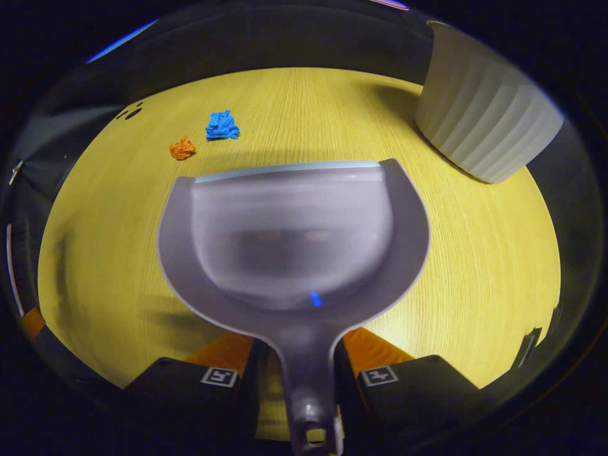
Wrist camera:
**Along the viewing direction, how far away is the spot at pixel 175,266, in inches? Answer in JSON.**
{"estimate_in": 4.7}

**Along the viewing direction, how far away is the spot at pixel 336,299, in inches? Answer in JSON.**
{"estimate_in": 5.5}

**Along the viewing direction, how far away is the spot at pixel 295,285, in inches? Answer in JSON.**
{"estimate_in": 5.7}

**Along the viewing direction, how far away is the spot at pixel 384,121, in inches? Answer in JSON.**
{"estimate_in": 9.3}

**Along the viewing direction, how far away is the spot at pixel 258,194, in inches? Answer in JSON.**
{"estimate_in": 6.7}

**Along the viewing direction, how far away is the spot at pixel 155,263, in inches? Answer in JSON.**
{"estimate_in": 5.9}

